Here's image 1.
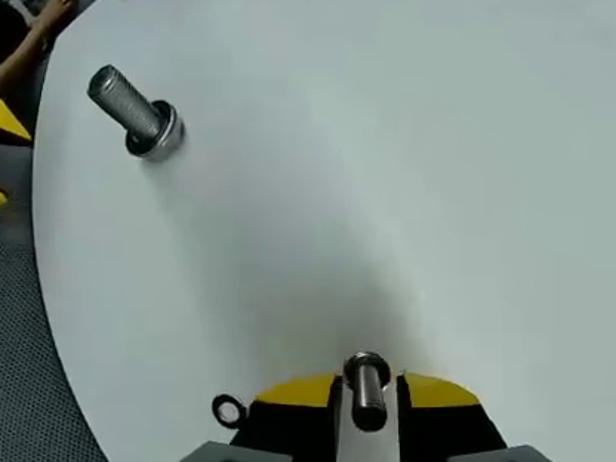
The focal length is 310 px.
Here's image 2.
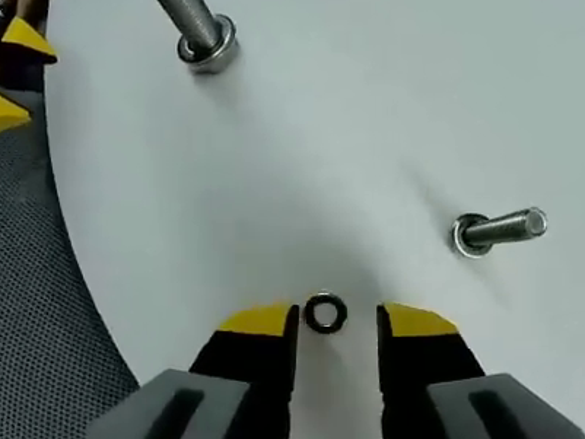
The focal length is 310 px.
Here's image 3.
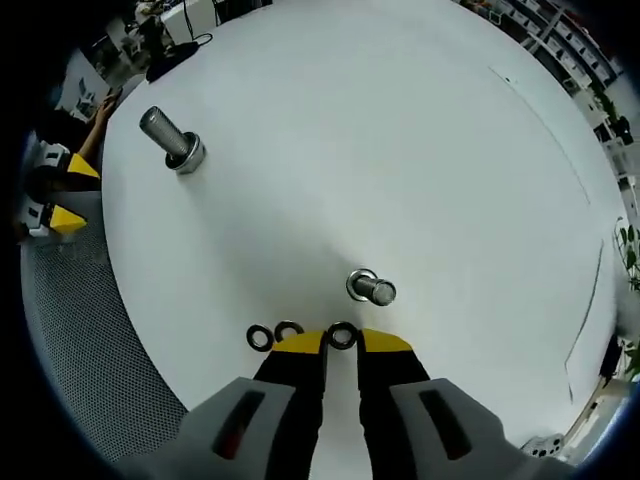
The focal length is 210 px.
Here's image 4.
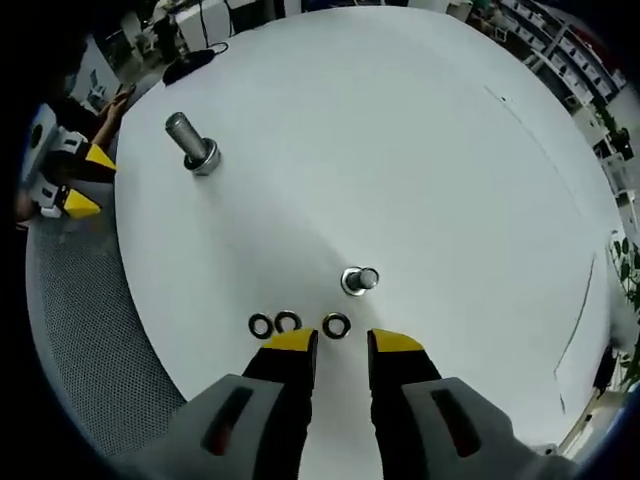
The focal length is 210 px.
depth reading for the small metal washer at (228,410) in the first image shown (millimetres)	136
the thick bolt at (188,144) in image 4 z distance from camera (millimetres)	130
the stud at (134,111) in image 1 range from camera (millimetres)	135
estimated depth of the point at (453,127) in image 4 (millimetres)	185
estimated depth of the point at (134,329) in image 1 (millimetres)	154
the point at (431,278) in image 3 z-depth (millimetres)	129
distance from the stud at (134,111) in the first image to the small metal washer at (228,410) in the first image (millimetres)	158
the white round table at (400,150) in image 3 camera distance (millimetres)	146
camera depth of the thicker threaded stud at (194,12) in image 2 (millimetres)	121
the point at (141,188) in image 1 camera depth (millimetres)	172
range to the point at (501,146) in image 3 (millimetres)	150
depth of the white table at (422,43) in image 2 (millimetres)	142
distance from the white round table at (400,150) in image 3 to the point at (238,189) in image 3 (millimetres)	125
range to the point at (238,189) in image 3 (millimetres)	141
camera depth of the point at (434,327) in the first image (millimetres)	129
